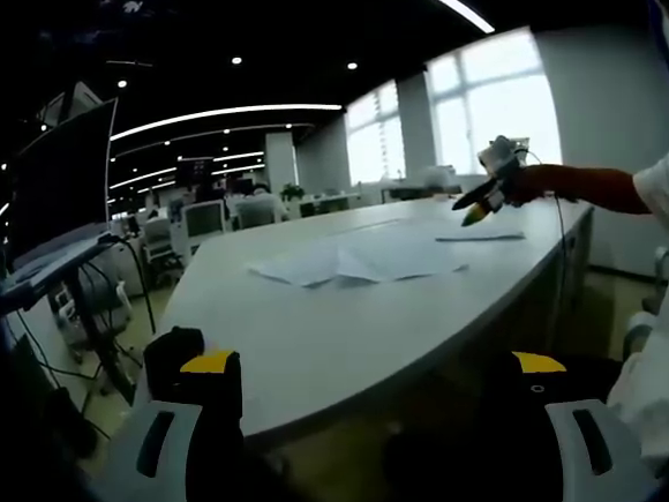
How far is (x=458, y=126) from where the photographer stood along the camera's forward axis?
2498mm

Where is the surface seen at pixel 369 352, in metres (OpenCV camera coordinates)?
(0.029, 0.088, 0.197)

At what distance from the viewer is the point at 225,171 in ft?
19.68

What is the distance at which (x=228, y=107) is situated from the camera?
334.2 cm

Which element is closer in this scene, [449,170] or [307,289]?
[307,289]

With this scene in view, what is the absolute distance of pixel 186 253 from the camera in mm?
2116

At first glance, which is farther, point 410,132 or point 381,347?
point 410,132

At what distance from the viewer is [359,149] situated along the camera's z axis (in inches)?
180.39

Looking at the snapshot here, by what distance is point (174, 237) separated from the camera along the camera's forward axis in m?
3.15

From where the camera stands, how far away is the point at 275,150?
5670 millimetres

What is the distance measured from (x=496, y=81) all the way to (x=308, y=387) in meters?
3.18

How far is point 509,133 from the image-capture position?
192.3 cm

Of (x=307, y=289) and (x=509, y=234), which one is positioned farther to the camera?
(x=509, y=234)

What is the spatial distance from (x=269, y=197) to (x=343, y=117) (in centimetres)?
332.7

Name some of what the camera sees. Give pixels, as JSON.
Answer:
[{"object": "monitor", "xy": [64, 179]}]

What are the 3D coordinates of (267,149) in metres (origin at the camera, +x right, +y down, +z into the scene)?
(-1.758, -2.502, 5.569)

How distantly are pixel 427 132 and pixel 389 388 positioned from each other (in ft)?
11.60

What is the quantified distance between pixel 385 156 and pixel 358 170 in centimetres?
92.7
